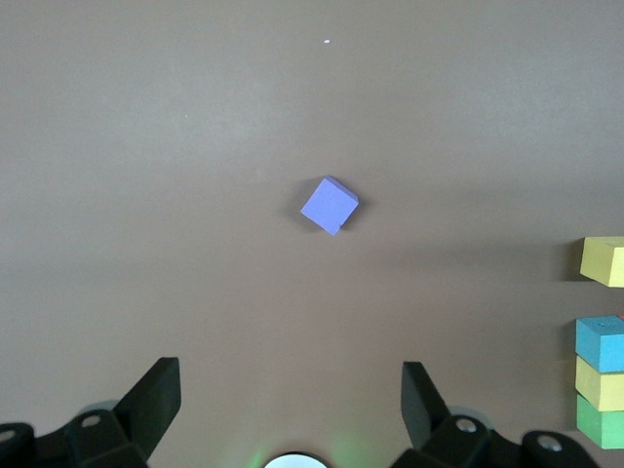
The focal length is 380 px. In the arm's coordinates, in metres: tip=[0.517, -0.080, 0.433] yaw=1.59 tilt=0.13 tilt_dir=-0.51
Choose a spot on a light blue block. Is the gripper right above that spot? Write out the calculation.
Light blue block: pixel (332, 202)
Where the gripper would land: (324, 229)
Error right in the picture ≈ 0.012 m
Error up in the picture ≈ 0.039 m
Picture right, in the arm's axes = (cos(yaw), sin(yaw)) = (cos(1.59), sin(1.59)) = (-0.019, 1.000)
Picture up, in the arm's axes = (-sin(yaw), cos(yaw)) = (-1.000, -0.019)
Move = error right * picture right + error up * picture up = 0.012 * (-0.019, 1.000) + 0.039 * (-1.000, -0.019) = (-0.039, 0.011) m
New position = tip + move = (0.517, -0.080) + (-0.039, 0.011) = (0.478, -0.069) m
Length of the move = sqrt((-0.039)^2 + 0.011^2) = 0.041 m
Lined up (within 0.02 m)? 0.041 >= 0.02, so no
